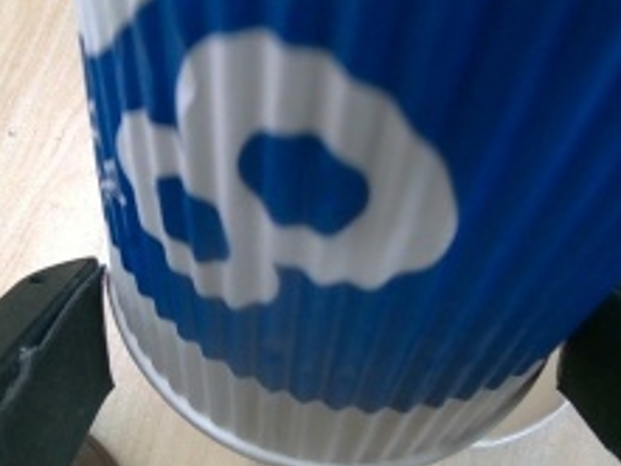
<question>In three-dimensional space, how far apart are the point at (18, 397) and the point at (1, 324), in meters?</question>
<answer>Straight line: 0.012 meters.</answer>
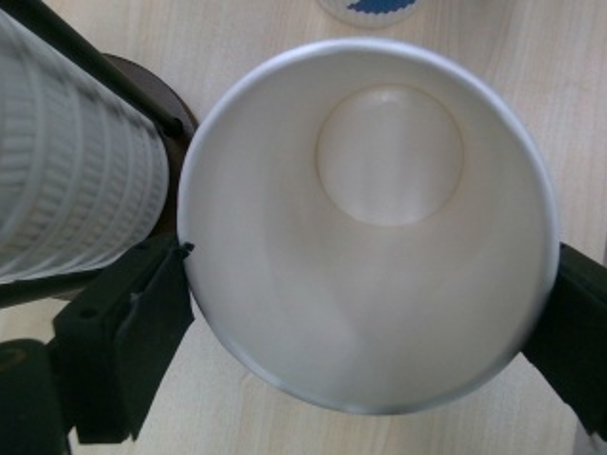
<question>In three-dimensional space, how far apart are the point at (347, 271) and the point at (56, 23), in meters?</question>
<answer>Straight line: 0.092 meters.</answer>
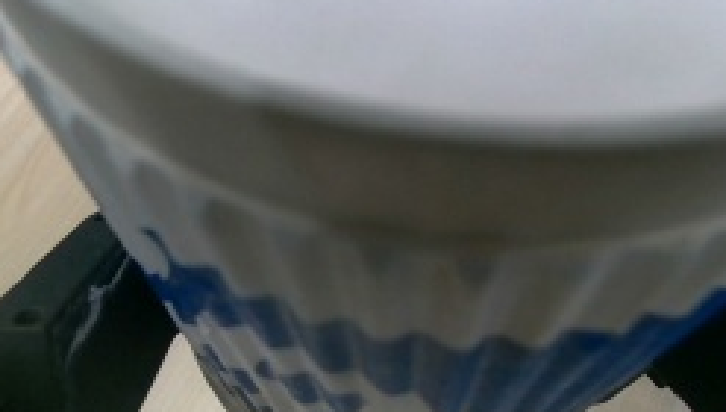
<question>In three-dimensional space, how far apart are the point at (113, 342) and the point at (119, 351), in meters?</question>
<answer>Straight line: 0.002 meters.</answer>
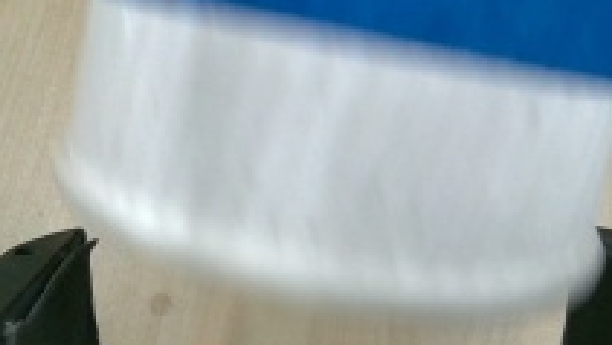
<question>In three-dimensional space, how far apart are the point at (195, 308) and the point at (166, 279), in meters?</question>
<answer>Straight line: 0.012 meters.</answer>
